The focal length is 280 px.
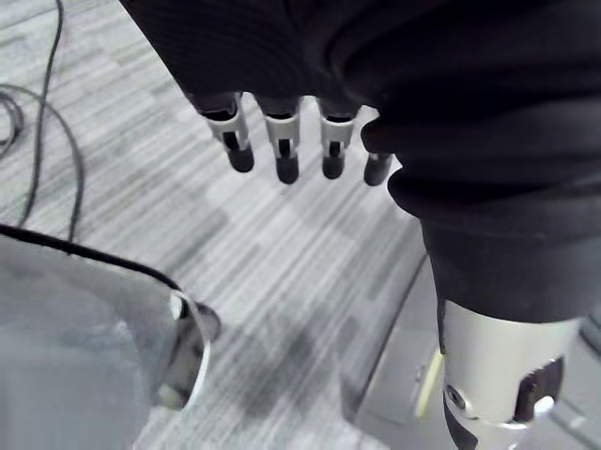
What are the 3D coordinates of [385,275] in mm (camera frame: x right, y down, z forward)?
(158, 84, 585)

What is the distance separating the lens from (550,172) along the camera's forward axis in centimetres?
4.4

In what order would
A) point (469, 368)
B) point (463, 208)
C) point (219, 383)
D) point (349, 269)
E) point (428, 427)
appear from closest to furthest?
point (463, 208) → point (469, 368) → point (428, 427) → point (219, 383) → point (349, 269)

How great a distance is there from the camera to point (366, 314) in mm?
543

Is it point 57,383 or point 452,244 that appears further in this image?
point 57,383

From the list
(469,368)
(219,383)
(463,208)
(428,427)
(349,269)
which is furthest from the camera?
(349,269)

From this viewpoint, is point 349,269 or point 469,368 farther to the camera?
point 349,269

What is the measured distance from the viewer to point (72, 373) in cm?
10.3

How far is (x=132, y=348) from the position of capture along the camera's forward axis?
13.5cm

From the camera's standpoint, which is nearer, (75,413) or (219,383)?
(75,413)

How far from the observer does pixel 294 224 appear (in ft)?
1.77

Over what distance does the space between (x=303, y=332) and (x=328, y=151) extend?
0.39 m

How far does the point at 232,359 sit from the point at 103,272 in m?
0.33

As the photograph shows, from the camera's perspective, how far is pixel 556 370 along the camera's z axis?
0.258 ft

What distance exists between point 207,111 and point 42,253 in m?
0.10

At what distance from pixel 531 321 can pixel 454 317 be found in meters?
0.02

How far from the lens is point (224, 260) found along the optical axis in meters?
0.47

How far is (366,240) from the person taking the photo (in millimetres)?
591

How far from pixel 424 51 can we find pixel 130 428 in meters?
0.18

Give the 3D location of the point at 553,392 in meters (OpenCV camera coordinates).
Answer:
(0.073, 0.047, 0.084)

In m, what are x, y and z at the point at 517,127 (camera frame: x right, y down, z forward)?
(0.032, -0.016, 0.043)

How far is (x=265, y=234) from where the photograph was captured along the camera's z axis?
512 millimetres

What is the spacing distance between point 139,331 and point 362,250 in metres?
0.48
